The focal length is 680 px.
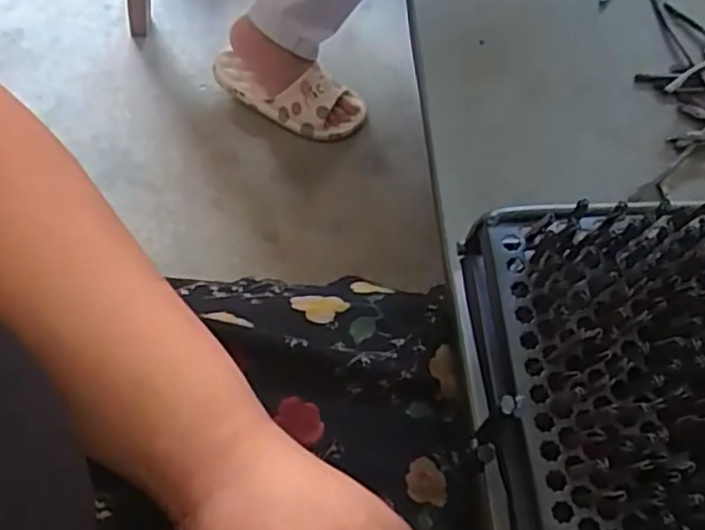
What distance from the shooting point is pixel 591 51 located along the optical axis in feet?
1.575

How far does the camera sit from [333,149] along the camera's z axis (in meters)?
1.035

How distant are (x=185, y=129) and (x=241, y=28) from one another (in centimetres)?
16.9

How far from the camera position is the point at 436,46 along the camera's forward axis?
0.481m

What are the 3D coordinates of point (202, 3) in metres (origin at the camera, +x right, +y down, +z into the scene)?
(-0.249, -0.435, 1.127)

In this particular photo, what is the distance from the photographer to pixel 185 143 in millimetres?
992

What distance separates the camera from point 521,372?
292 millimetres

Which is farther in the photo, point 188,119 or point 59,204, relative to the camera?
point 188,119

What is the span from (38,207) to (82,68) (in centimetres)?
93.5

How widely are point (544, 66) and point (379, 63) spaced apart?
0.720m

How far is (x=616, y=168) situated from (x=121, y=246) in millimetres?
314

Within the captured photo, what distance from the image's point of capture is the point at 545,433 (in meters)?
0.283

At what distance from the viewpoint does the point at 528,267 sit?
31.2cm

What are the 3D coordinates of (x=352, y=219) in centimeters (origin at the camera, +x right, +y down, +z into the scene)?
(0.0, -6.5, 97.1)

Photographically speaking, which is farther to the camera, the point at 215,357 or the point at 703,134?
the point at 703,134

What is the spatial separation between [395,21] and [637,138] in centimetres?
75.5

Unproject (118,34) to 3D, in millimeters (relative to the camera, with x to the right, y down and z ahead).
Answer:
(-380, -375, 1103)

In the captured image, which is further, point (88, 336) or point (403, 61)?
point (403, 61)

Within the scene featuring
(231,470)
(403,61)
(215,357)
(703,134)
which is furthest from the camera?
(403,61)

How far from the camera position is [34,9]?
1.103 meters

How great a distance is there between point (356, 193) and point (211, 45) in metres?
0.387

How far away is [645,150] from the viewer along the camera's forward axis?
446 mm

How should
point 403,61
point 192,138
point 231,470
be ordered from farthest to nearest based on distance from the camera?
1. point 403,61
2. point 192,138
3. point 231,470
